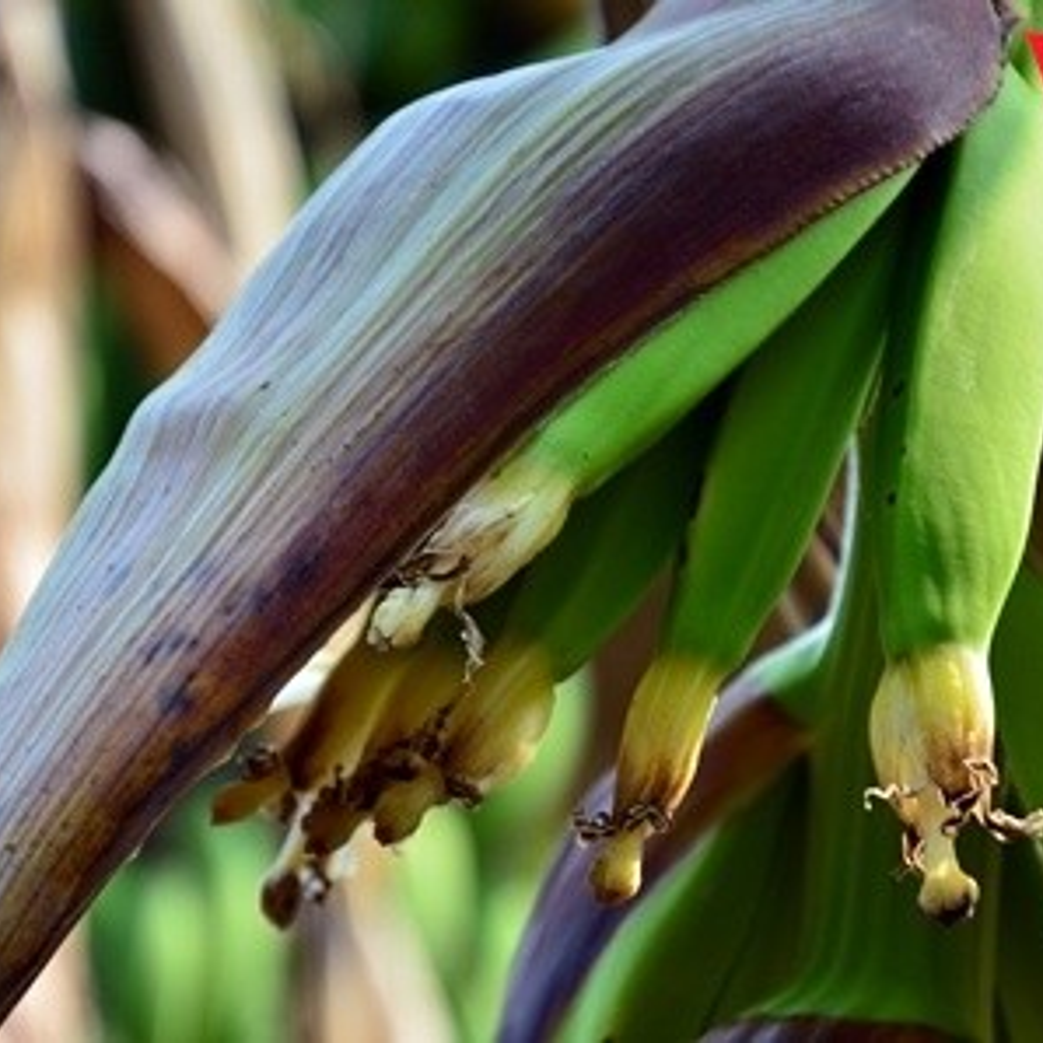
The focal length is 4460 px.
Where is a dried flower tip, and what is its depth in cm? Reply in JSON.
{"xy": [936, 764], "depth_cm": 71.7}
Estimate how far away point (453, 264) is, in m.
0.70
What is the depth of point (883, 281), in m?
0.77
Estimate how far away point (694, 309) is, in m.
0.72
